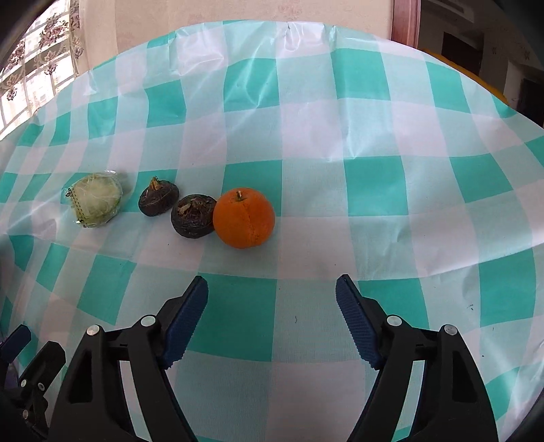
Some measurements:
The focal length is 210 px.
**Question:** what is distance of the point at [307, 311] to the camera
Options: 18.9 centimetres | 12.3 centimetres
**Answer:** 12.3 centimetres

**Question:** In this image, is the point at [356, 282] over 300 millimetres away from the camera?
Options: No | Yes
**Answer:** No

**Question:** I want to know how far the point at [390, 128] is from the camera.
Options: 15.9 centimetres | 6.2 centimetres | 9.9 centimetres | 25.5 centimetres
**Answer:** 15.9 centimetres

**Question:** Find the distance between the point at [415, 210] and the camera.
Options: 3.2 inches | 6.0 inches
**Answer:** 6.0 inches

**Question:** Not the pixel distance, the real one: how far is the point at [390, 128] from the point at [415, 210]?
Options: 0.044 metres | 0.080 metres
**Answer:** 0.080 metres

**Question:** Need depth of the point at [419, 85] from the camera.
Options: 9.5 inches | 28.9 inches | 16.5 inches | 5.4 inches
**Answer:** 5.4 inches

